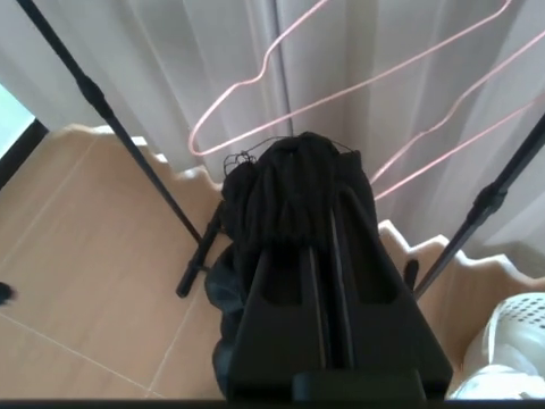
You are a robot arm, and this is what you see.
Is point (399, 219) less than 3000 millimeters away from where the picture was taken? Yes.
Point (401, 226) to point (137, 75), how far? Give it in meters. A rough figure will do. Just about 1.00 meters.
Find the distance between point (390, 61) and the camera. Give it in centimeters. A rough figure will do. Looks like 71 centimeters.
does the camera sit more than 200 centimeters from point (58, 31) No.
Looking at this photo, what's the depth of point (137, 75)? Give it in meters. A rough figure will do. 1.14 meters, roughly.
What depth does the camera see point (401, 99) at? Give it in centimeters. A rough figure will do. Roughly 81 centimeters from the viewpoint.
